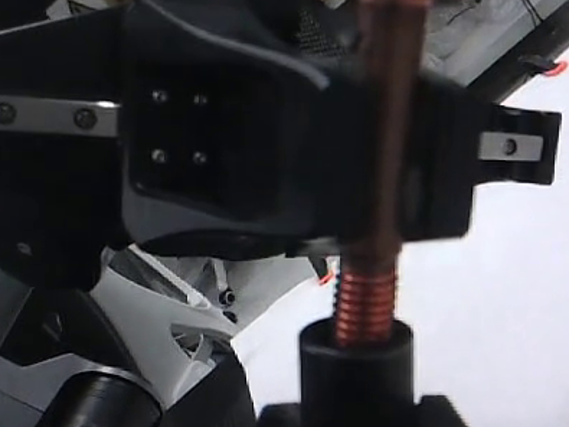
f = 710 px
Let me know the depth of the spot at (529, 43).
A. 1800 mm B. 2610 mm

B.

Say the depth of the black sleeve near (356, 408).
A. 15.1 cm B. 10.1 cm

B.

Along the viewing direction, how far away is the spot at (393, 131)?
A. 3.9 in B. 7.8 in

A.

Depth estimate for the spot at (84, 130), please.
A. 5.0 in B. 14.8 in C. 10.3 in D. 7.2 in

D.

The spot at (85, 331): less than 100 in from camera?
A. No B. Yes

B.

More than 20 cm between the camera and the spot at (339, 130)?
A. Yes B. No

B.

